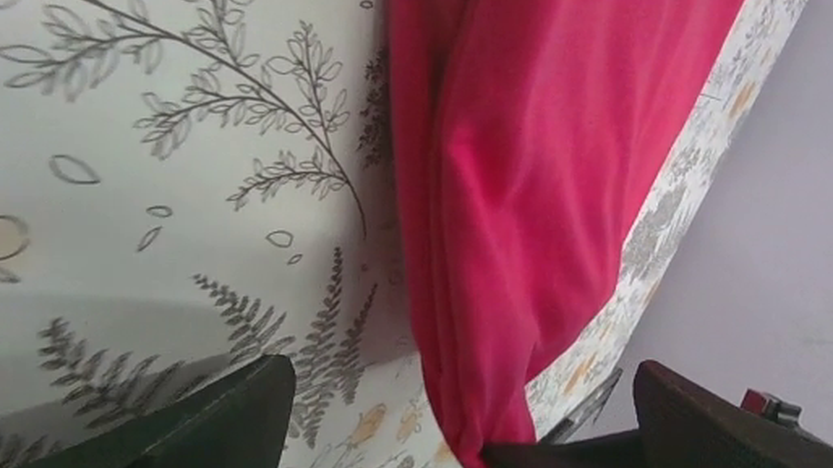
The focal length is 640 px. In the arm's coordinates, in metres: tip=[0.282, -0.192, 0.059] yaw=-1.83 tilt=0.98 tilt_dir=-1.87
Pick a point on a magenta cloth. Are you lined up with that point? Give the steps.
Magenta cloth: pixel (561, 26)
Spot straight below the gripper: (315, 287)
Gap right in the image ≈ 0.070 m
Gap up in the image ≈ 0.049 m
Image right, in the arm's axes = (cos(yaw), sin(yaw)) = (cos(-1.83), sin(-1.83)) = (-0.256, -0.967)
Image up, in the arm's axes = (-sin(yaw), cos(yaw)) = (0.967, -0.256)
Move = gap right × image right + gap up × image up = 0.070 × (-0.256, -0.967) + 0.049 × (0.967, -0.256) = (0.029, -0.080) m
Target = tip + move = (0.282, -0.192) + (0.029, -0.080) = (0.311, -0.272) m
Distance to move = √(0.029² + (-0.080)²) = 0.085 m
Lined up (within 0.02 m)? 0.085 ≥ 0.02, so no
